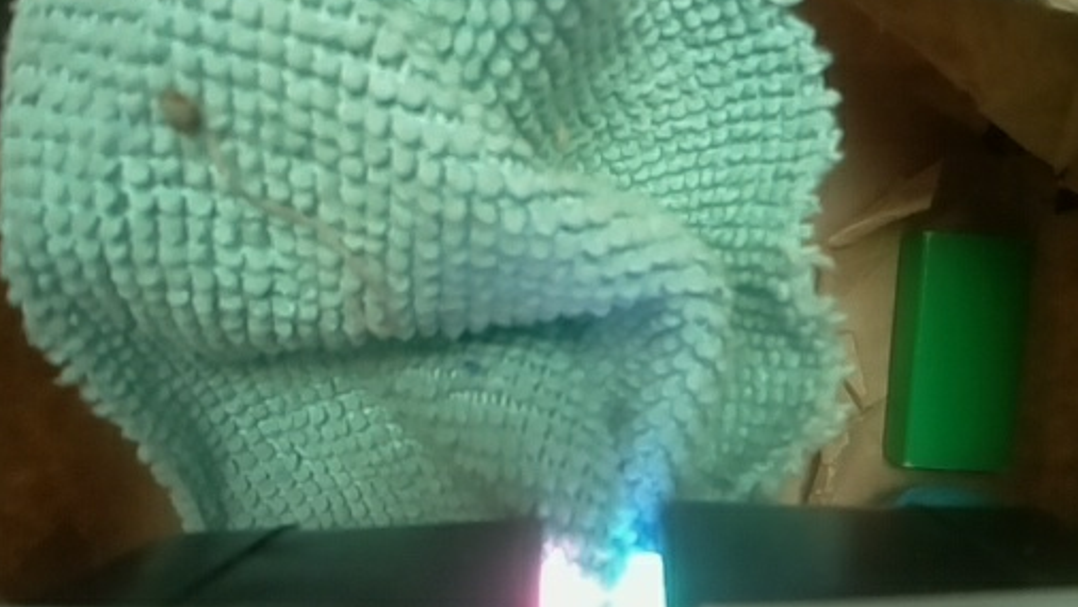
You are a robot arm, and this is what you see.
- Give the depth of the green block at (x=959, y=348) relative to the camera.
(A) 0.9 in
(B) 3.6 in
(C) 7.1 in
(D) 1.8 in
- (C)
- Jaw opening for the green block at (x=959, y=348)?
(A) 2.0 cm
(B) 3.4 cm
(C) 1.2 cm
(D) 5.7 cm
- (B)
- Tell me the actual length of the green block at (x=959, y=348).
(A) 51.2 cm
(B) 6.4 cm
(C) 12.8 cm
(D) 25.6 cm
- (B)
